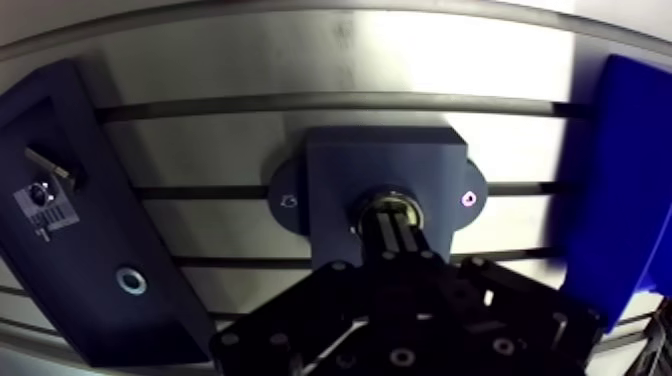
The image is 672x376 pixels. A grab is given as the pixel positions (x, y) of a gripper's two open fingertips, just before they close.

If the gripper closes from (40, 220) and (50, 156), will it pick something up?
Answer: No

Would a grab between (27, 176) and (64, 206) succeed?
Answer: Yes

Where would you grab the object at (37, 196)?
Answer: [[29, 179], [64, 193]]

